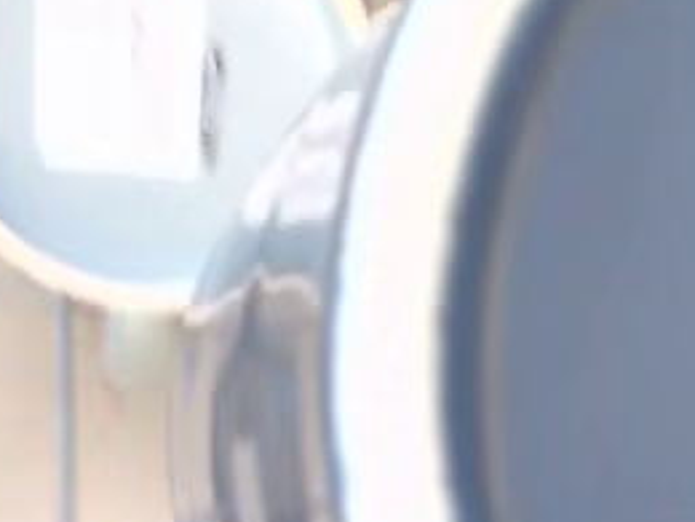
> Of the two, pixel 84,496 and pixel 180,111, which one is farther back? Tell me briefly.
pixel 84,496
> What's the camera depth reading for pixel 233,124? Tell me briefly.
It's roughly 11.5 inches from the lens.
> From pixel 102,38, how far is pixel 196,188? Tell me briefly.
approx 1.2 inches
> What distance is there between pixel 124,143 and pixel 84,496? Tell me briefly.
~15.5 inches
> So how far is pixel 54,178 from pixel 180,111? Tell me briefly.
~1.0 inches
> How much distance separates the camera from pixel 124,143? Tell me briefly.
It's about 11.4 inches away.
> Work out how far pixel 196,188 is from the camera's viewpoint. Tell me briefly.
11.5 inches from the camera.
> What's the z-distance of pixel 54,178 from the camera? Tell me briefly.
The depth is 11.4 inches.
